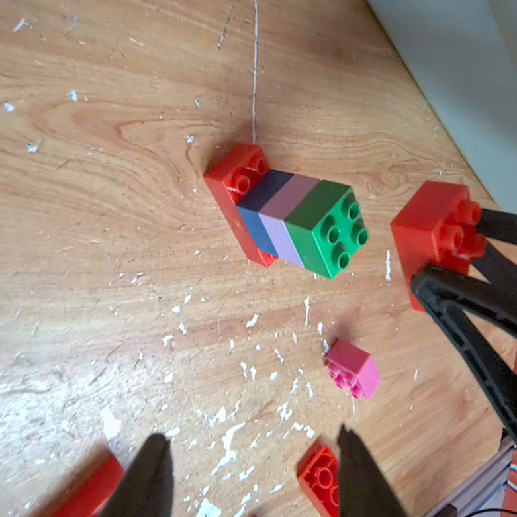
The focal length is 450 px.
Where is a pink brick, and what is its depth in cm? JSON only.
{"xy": [353, 370], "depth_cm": 32.9}
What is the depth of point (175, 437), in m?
0.27
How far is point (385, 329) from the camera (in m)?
0.40
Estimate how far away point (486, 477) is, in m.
0.64
